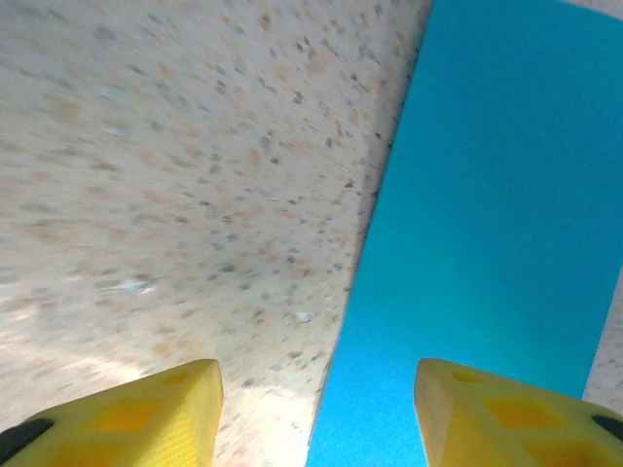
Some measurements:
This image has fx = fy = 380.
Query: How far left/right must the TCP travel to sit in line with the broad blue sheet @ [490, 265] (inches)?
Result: Right 2.5 in
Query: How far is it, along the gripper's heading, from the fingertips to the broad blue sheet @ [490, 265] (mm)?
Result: 51 mm
